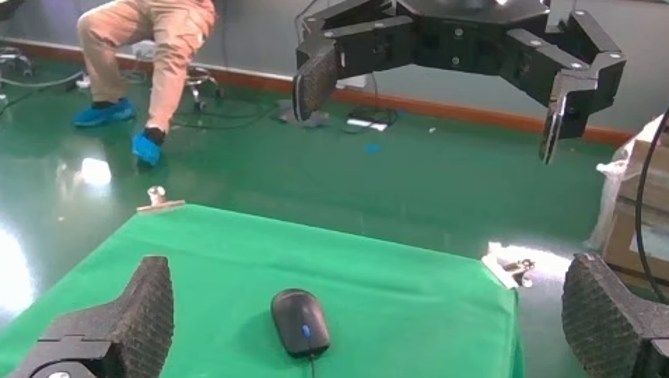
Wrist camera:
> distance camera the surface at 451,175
272.5 cm.
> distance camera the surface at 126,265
82.2 cm.
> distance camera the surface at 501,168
279.4 cm.
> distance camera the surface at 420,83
326.1 cm.
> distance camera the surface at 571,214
246.2 cm.
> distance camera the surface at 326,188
259.2 cm.
